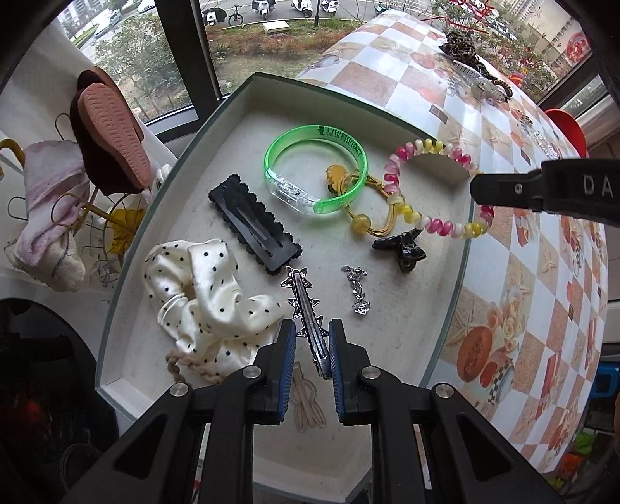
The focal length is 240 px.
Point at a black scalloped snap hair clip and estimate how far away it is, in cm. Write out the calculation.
Position in the image: (255, 226)
Opposite edges: (237, 238), (268, 212)
Size in pixels = √((268 − 237)² + (238 − 212)²) = 40 px
Actual size ≈ 2.8 cm
Depth = focal length × actual size ÷ size in pixels = 240 × 2.8 ÷ 40 = 16.8 cm
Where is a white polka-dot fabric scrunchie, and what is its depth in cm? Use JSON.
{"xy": [220, 328], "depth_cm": 11.0}
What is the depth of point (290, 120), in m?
0.18
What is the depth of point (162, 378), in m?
0.14
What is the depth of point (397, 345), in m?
0.16
